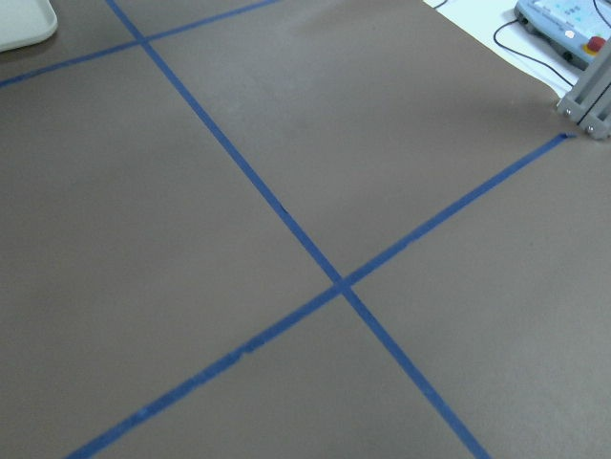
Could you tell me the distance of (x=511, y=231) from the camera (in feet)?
1.448

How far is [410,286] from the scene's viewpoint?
0.396m

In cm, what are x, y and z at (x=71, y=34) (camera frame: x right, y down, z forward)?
(-29.0, -23.8, 54.2)

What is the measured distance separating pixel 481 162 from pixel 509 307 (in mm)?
174

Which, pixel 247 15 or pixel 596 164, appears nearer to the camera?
pixel 596 164

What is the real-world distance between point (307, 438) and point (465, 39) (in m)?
0.560

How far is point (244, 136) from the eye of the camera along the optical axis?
1.565 feet

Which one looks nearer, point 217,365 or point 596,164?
point 217,365

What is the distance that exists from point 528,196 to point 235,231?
310 millimetres

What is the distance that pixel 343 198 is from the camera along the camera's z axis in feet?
1.454

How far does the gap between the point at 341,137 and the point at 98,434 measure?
35.7cm

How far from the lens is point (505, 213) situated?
45.4cm

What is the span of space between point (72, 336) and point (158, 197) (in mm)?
144

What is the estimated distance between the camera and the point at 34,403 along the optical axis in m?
0.313

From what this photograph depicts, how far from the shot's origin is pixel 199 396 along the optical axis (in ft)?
1.072

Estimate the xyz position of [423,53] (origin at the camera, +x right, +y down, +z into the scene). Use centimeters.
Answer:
(15.7, -23.5, 59.3)

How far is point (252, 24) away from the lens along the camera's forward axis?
59.1cm

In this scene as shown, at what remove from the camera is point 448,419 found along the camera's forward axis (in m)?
0.336

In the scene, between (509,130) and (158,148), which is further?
(509,130)

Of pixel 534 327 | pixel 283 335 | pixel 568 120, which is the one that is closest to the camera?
pixel 283 335

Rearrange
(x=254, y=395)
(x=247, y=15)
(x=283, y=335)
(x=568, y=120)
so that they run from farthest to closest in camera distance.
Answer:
1. (x=247, y=15)
2. (x=568, y=120)
3. (x=283, y=335)
4. (x=254, y=395)

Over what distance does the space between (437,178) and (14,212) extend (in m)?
0.411

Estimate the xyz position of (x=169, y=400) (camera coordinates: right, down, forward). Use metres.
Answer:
(-0.101, 0.126, 0.323)
